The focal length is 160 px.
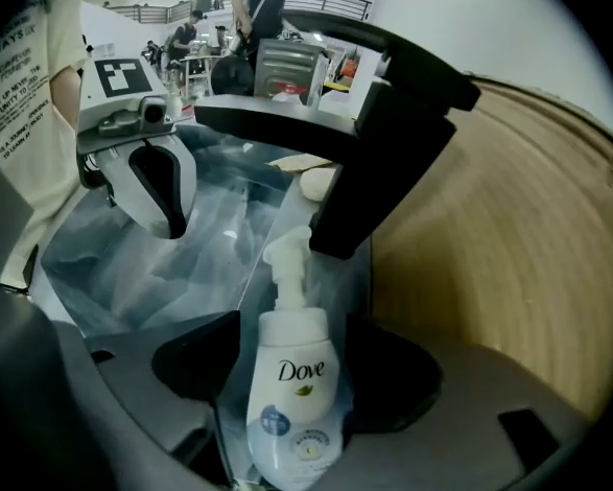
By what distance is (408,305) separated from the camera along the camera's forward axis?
10.4 cm

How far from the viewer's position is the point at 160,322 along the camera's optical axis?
180mm

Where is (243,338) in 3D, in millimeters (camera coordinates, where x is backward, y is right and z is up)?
(-110, -49, -75)

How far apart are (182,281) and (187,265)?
0.098 ft

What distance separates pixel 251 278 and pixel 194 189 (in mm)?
100

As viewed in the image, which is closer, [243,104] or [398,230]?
[243,104]

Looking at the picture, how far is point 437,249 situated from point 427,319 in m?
0.05

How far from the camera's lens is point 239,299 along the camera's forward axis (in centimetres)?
23.9

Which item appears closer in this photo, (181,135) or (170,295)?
(170,295)

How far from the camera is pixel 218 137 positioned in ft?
0.96

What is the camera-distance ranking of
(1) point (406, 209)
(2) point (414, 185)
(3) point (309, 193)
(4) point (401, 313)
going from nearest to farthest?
(2) point (414, 185) < (4) point (401, 313) < (1) point (406, 209) < (3) point (309, 193)

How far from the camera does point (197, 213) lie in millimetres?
292

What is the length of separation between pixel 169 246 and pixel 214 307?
153mm

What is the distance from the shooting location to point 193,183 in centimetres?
12.3

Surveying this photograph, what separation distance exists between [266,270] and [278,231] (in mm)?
46

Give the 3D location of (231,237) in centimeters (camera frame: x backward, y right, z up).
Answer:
(-28.8, -14.7, 1.5)

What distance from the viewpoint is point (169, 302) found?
0.655 ft

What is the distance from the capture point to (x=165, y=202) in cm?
9.8

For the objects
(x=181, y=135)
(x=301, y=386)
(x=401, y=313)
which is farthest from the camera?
(x=181, y=135)

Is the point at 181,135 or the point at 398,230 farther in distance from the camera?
the point at 181,135

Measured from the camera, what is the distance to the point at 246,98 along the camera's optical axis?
0.262 ft

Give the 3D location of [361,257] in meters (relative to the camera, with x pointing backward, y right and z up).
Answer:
(-0.175, 0.063, -0.014)

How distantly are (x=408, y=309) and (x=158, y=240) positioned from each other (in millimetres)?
395
